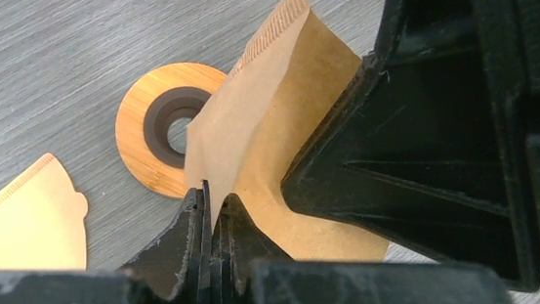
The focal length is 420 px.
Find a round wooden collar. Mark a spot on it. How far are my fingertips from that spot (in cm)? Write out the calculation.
Where the fingertips would meet: pixel (213, 202), depth ≈ 14.9 cm
Round wooden collar: pixel (166, 97), depth ≈ 30.4 cm
Ahead = object depth - fingertip depth = 30.4 - 14.9 = 15.5 cm
Right of the fingertips ≈ -3.7 cm
Down from the fingertips ≈ -5.6 cm
Total distance = sqrt(ahead^2 + right^2 + down^2) = sqrt(15.5^2 + (-3.7)^2 + (-5.6)^2) = 16.9 cm
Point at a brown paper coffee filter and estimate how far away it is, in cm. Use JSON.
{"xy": [252, 126], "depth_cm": 13.4}
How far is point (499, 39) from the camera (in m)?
0.068
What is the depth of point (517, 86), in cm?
7.0
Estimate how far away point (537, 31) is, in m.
0.065
